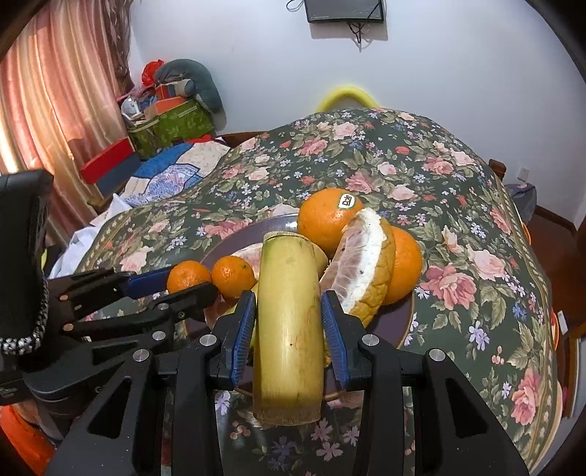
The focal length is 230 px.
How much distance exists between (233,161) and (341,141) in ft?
0.848

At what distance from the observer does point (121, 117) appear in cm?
115.6

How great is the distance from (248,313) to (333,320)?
38 mm

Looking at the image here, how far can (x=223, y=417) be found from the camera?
123mm

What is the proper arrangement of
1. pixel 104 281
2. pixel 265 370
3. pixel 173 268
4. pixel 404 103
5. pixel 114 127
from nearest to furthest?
pixel 265 370, pixel 104 281, pixel 173 268, pixel 404 103, pixel 114 127

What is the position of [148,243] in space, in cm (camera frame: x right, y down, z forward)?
(-17.6, 0.0, 25.3)

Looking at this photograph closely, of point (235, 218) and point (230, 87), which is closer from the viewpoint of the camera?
point (235, 218)

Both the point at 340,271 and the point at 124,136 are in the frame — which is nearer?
the point at 340,271

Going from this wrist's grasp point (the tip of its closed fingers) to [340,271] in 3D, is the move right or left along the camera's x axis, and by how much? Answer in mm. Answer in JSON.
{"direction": "right", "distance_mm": 32}

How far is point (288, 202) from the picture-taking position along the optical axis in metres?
0.305

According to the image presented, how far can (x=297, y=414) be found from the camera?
0.274ft

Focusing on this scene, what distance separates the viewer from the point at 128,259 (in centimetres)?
23.3

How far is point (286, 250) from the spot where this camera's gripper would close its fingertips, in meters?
0.032

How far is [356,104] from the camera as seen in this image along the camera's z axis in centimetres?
106.1

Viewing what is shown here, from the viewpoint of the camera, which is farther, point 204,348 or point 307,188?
point 307,188

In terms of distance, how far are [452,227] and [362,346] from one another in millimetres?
233

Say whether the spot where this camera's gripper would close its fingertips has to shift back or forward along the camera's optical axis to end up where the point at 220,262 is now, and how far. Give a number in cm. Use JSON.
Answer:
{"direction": "forward", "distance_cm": 3.7}

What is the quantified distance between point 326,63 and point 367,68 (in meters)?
0.231

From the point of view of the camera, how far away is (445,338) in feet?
0.432

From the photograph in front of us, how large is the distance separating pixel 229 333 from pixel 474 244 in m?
0.276

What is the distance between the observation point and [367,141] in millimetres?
378

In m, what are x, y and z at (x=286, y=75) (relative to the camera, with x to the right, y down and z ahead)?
(0.005, -0.995, 1.084)

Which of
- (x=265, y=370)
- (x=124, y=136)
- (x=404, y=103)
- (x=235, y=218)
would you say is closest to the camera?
(x=265, y=370)

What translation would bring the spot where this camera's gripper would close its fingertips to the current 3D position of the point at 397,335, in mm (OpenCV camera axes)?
(76, 27, 4)

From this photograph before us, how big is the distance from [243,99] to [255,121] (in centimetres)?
18.5

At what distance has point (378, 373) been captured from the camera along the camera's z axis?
0.192 ft

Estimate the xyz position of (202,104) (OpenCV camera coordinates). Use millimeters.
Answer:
(-582, -961, 1283)
